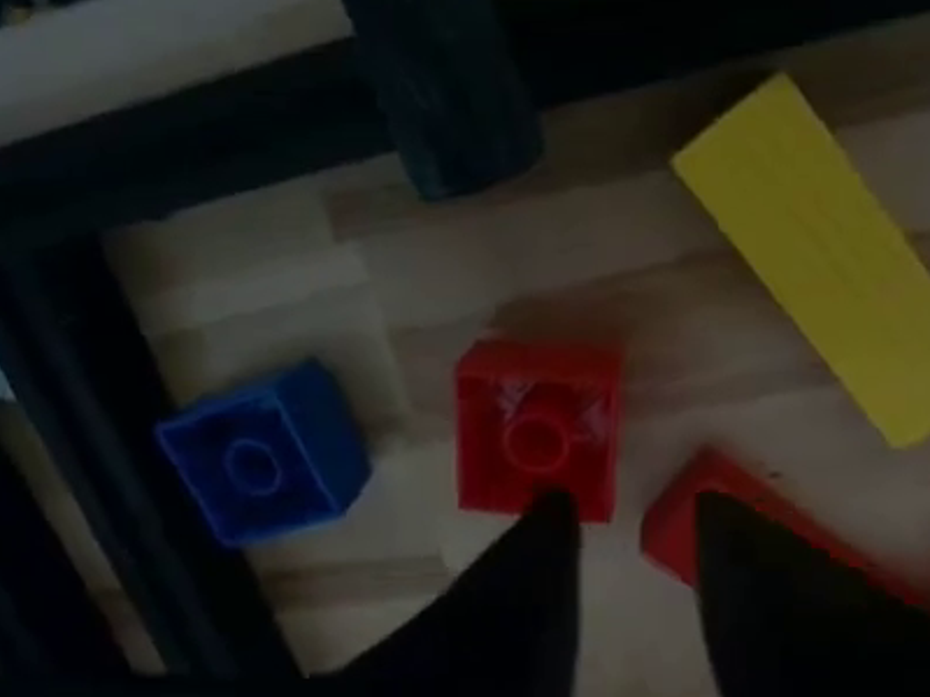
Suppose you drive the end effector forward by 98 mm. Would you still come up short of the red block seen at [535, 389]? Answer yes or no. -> No.
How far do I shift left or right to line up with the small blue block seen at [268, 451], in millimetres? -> Left: 75 mm.
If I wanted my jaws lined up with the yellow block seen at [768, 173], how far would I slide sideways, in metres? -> Right: 0.02 m.
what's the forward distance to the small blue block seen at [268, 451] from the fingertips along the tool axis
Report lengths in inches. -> Roughly 2 in.
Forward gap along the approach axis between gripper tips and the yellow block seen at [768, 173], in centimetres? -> Roughly 4 cm.
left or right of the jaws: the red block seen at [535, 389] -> Left.
